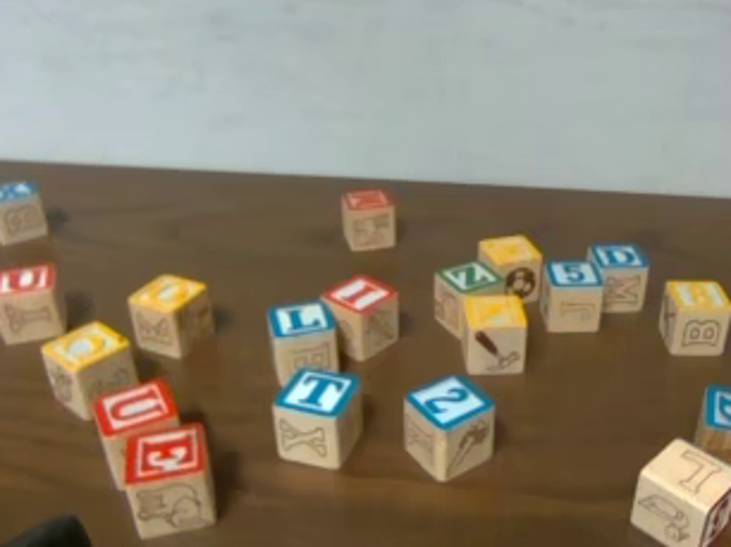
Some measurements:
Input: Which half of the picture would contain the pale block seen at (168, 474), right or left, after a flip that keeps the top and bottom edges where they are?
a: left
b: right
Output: b
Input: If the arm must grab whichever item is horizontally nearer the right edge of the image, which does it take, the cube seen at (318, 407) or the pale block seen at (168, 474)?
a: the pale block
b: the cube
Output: b
